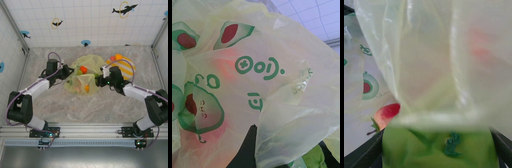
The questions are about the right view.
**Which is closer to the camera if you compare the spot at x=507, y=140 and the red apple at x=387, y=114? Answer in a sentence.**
Of the spot at x=507, y=140 and the red apple at x=387, y=114, the camera is closer to the spot at x=507, y=140.

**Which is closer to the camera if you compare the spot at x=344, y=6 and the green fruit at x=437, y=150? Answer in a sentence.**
Of the spot at x=344, y=6 and the green fruit at x=437, y=150, the camera is closer to the green fruit at x=437, y=150.

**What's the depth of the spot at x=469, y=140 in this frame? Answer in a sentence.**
The spot at x=469, y=140 lies at roughly 65 mm from the camera.

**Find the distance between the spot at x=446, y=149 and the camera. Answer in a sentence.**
The camera sees the spot at x=446, y=149 at a depth of 62 mm.

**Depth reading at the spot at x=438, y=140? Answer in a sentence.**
The spot at x=438, y=140 appears at a camera distance of 64 mm.

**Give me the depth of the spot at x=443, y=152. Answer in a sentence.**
Relative to the camera, the spot at x=443, y=152 sits at a depth of 62 mm.

